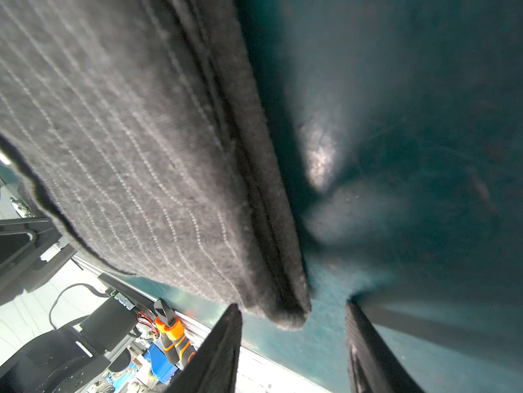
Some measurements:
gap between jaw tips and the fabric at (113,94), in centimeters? 9.3
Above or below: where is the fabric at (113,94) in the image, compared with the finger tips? above
